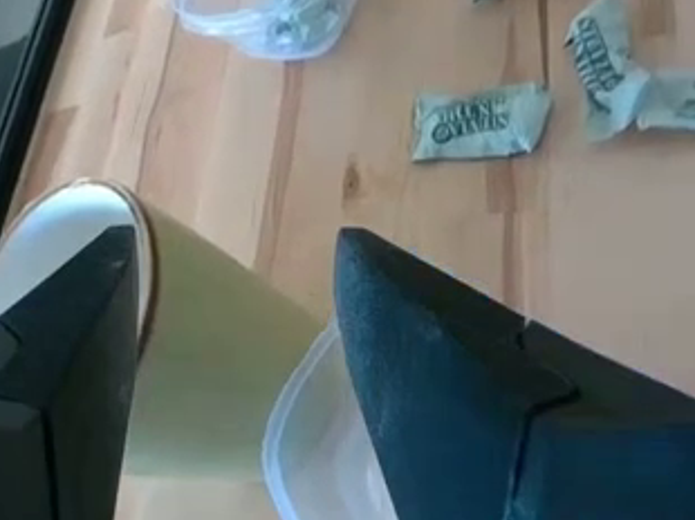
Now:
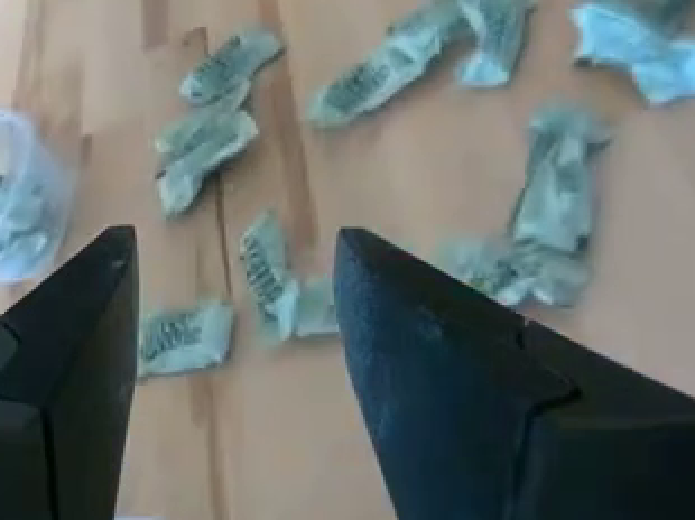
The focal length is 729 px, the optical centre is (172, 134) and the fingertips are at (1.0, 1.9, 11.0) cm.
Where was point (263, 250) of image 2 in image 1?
[601, 34]
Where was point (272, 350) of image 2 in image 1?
[597, 144]
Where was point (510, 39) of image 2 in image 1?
out of view
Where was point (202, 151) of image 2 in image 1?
out of view
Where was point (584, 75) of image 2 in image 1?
out of view
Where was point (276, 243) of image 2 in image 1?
[619, 28]
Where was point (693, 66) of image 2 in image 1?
out of view
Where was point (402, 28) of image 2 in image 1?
out of view
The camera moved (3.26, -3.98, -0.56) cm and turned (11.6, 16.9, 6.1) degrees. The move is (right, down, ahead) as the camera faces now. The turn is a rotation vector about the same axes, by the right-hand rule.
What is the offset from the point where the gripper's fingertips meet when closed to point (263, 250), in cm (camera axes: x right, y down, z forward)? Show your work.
Same point in image 1: (601, 34)
Lens distortion: small
With the camera's turn undone = (601, 34) rotated by (-11.6, -16.9, -6.1) degrees = (341, 157)
Parallax in y = 157 - 250 = -93 px
Pixels from centre = 157 - 134 = 23 px
Depth = (focal length * move down - pixels from centre * move ahead) / parallax = (729 * (-3.98) - 23 * (-0.56)) / (-93) = (-2901.42 - (-12.88)) / (-93) = -2888.54 / (-93) = 31.1 cm
Right of the camera = (x - centre x) * depth / focal length = (263 - 172) * 31.1 / 729 = 3.9 cm
Down from the camera = (y - centre y) * depth / focal length = (250 - 134) * 31.1 / 729 = 4.9 cm
From the fingertips = (right, down, depth) - fingertips = (3.9, 4.9, 31.1) - (1.0, 1.9, 11.0) = (2.9, 3.0, 20.1) cm
Between the fingers? no
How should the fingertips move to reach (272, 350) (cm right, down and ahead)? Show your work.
Same point in image 1: (597, 144)
Lens distortion: small
With the camera's turn undone = (597, 144) rotated by (-11.6, -16.9, -6.1) degrees = (355, 255)
Parallax in y = 255 - 350 = -95 px
Pixels from centre = 255 - 134 = 121 px
Depth = (focal length * move down - pixels from centre * move ahead) / parallax = (729 * (-3.98) - 121 * (-0.56)) / (-95) = (-2901.42 - (-67.76)) / (-95) = -2833.66 / (-95) = 29.8 cm
Right of the camera = (x - centre x) * depth / focal length = (272 - 172) * 29.8 / 729 = 4.1 cm
Down from the camera = (y - centre y) * depth / focal length = (350 - 134) * 29.8 / 729 = 8.8 cm
From the fingertips = (right, down, depth) - fingertips = (4.1, 8.8, 29.8) - (1.0, 1.9, 11.0) = (3.1, 6.9, 18.8) cm
Between the fingers? no
